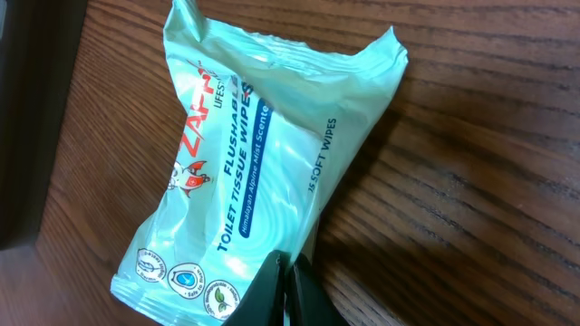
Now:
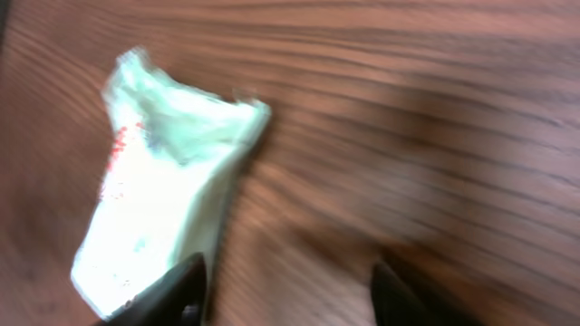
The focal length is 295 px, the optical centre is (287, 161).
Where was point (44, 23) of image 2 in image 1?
out of view
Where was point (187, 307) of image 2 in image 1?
on the gripper
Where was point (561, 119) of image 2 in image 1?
out of view
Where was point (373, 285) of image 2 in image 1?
on the gripper
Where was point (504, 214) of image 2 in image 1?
out of view
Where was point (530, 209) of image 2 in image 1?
out of view
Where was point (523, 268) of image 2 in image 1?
out of view
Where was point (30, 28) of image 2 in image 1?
out of view
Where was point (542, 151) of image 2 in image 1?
out of view
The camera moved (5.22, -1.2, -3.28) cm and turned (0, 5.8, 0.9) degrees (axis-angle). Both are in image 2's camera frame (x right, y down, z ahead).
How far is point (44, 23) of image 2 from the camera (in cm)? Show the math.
Same point in image 1: out of view, so can't triangulate
Depth by eye ≈ 21.3 cm
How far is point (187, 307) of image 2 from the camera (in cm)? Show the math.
Same point in image 1: it moves with the camera, so can't triangulate
Depth by eye ≈ 8.0 cm
